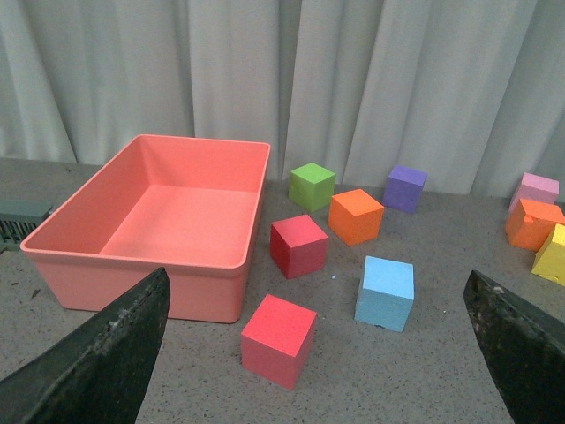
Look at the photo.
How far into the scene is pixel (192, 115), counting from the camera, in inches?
The distance between the lens and pixel (192, 115) is 27.6 in.
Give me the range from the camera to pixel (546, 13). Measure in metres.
Pixel (546, 13) sits 0.558 m from the camera.
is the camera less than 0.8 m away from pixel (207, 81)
Yes.
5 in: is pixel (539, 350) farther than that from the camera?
No.
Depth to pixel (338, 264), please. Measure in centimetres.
Seen from the camera, pixel (338, 264) lies at a depth of 52.3 cm.
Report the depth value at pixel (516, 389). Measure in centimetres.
Pixel (516, 389) has a depth from the camera of 8.1 cm.
